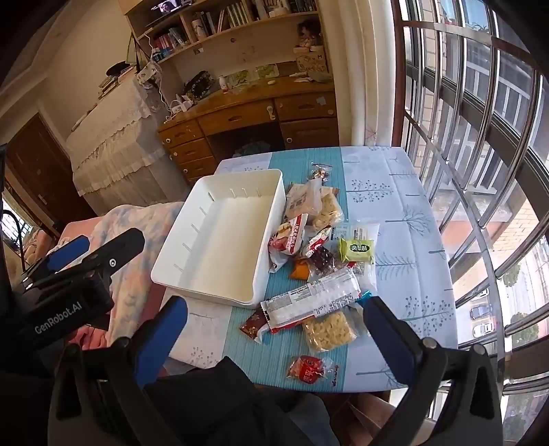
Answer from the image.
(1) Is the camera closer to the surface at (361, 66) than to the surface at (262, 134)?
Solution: yes
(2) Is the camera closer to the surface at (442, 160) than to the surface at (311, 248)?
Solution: no
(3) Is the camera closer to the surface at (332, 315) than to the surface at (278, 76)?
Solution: yes
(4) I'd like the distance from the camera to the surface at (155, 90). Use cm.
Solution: As far as I can tell, the surface at (155, 90) is 108.4 cm from the camera.
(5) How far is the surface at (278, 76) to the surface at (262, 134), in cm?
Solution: In the real scene, the surface at (278, 76) and the surface at (262, 134) are separated by 49.7 cm, point to point.
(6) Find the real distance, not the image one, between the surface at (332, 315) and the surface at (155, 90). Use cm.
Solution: The direct distance between the surface at (332, 315) and the surface at (155, 90) works out to 173.2 cm.
